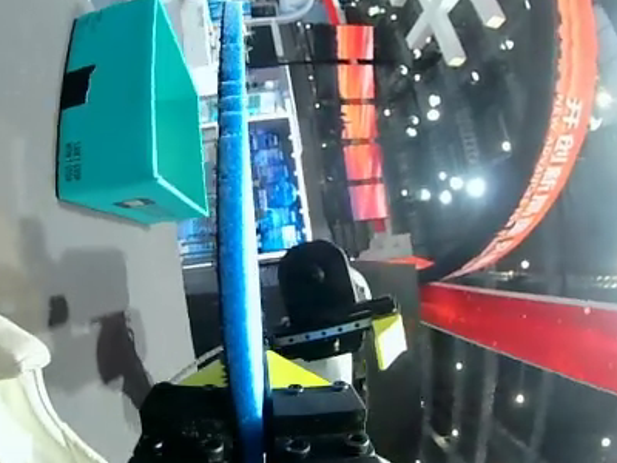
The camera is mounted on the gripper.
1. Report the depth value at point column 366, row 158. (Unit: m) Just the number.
6.37
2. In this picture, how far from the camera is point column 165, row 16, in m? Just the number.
0.40
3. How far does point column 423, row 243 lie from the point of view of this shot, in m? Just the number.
6.21
